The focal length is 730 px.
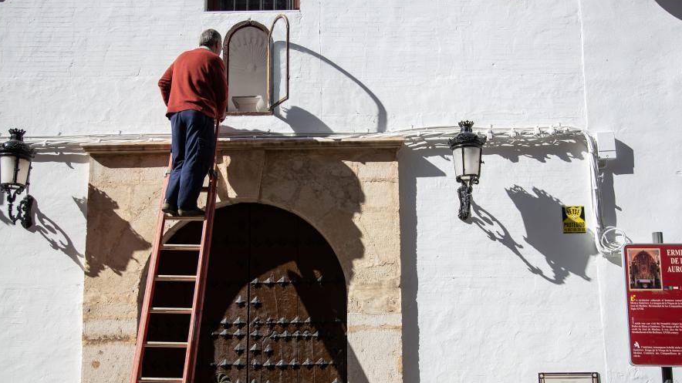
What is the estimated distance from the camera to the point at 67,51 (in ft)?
17.1

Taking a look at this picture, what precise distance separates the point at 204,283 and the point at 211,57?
1.39 m

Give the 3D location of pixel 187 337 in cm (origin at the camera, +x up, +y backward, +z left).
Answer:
(-97, -488, 102)

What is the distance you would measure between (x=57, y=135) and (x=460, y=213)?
2833 millimetres

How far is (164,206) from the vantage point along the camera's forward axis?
4342mm

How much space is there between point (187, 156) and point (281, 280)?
115 centimetres

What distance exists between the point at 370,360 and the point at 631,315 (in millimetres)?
1655

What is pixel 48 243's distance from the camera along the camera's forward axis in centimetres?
499

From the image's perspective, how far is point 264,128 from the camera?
5105 millimetres

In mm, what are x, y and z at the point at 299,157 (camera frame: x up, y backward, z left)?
(234, -5055, 284)

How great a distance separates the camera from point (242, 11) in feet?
17.2

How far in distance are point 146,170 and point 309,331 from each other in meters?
1.56

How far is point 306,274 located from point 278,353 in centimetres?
55

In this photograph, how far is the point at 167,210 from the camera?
14.2 ft

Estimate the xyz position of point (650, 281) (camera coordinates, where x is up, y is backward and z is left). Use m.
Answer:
(-0.56, -4.51, -1.91)

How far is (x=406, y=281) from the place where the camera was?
16.2 feet

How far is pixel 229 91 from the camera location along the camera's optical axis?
532 cm

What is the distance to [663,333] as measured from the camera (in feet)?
14.7
